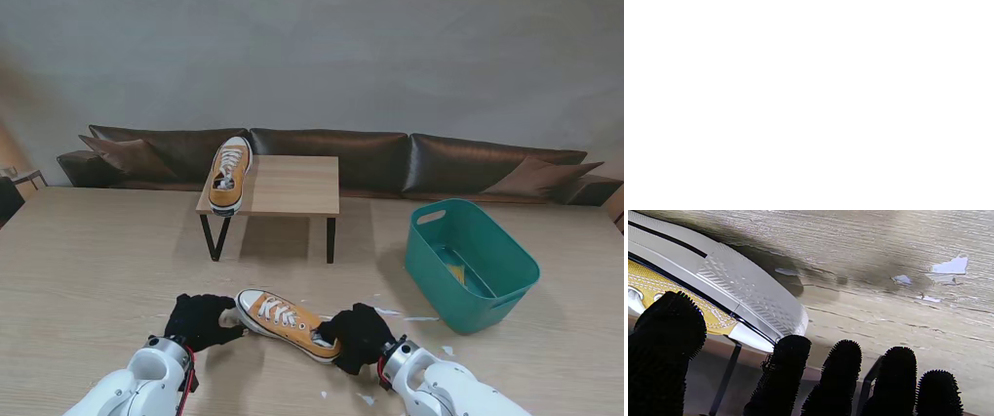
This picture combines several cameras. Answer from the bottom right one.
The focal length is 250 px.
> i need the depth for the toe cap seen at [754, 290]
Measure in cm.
~13.9 centimeters
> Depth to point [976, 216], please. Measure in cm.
~9.0 centimeters
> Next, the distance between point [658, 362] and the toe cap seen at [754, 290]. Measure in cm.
~7.9 centimeters
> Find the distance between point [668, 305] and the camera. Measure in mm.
~78 millimeters
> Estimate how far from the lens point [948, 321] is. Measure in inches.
~6.6 inches
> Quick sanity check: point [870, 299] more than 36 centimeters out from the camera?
nope
